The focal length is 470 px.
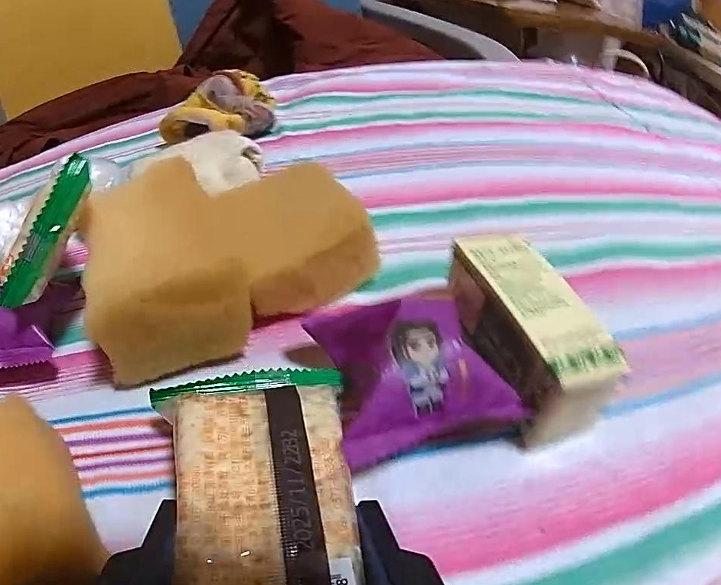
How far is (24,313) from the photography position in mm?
151

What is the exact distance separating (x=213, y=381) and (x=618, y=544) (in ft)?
0.436

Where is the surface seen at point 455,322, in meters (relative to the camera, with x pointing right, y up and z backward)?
(0.028, -0.008, -0.138)

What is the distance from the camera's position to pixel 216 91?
285 millimetres

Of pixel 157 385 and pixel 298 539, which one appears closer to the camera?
pixel 298 539

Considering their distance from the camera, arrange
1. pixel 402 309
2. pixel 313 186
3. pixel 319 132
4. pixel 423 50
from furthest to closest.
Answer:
pixel 423 50 → pixel 319 132 → pixel 313 186 → pixel 402 309

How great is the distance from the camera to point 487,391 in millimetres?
125

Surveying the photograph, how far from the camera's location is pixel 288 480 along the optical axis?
105mm

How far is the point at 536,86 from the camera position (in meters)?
0.418

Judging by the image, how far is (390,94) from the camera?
377mm

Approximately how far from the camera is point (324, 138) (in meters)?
0.315

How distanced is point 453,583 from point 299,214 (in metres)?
0.139

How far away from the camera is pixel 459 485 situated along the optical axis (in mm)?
129

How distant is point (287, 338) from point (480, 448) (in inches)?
3.21

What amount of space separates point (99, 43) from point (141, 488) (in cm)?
92.2

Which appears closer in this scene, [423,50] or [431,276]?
[431,276]

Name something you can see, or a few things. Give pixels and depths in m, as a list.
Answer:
- green-edged cracker packet (264, 527): 0.095 m
- striped tablecloth (585, 541): 0.114 m
- pale green carton (539, 320): 0.139 m
- maroon garment (278, 36): 0.691 m

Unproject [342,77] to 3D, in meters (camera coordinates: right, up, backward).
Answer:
(-0.008, 0.201, -0.406)
